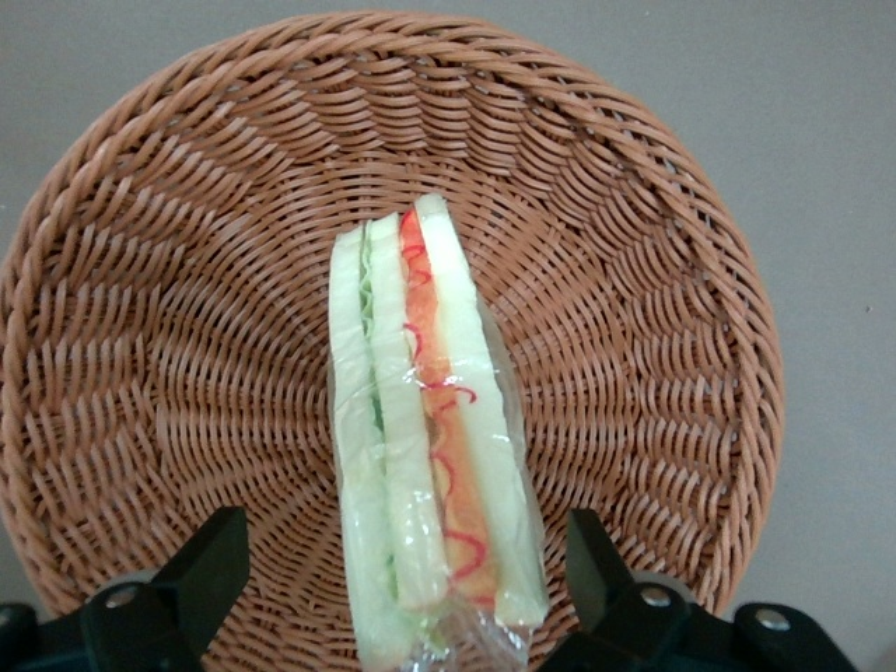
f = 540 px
gap between jaw tips and the basket @ (168, 280)?
0.151 metres.
From the wrist camera view, how far is the sandwich @ (431, 436) from the fingertips?
0.034 metres.
